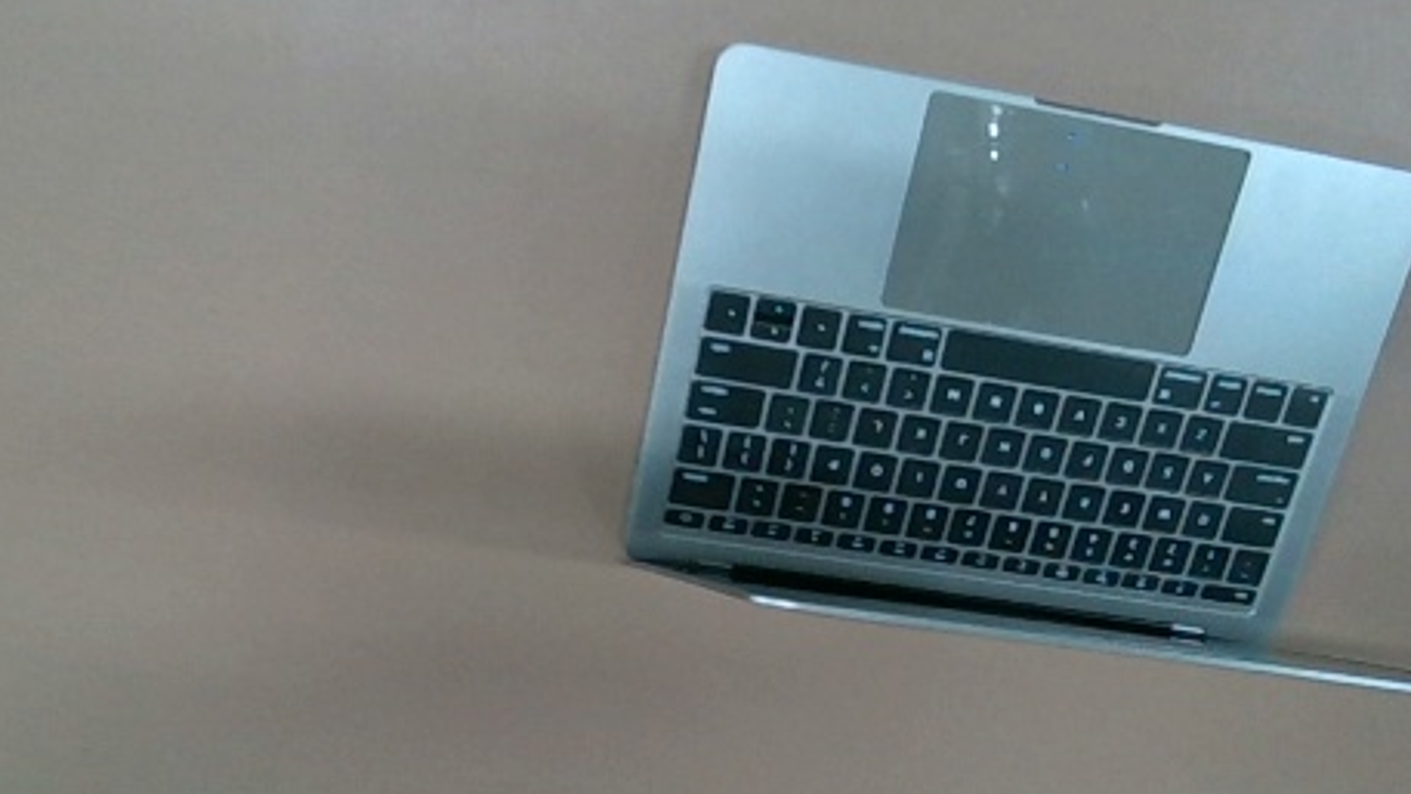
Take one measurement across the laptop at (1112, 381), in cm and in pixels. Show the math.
Real size ≈ 21.9 cm
Endpoints: (1065, 640), (1161, 123)
Size in the image = √((1161 - 1065)² + (640 - 123)²) = 526 px
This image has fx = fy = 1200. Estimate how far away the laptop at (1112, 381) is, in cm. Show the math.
Depth = focal length · real size / size in the image = 1200 · 21.9 / 526 = 50.0 cm
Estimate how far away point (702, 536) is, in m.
0.504
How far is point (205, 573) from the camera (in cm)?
49.9
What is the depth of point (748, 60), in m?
0.449
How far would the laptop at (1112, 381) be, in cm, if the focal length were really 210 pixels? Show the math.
Depth = focal length · real size / size in the image = 210 · 21.9 / 526 = 8.7 cm
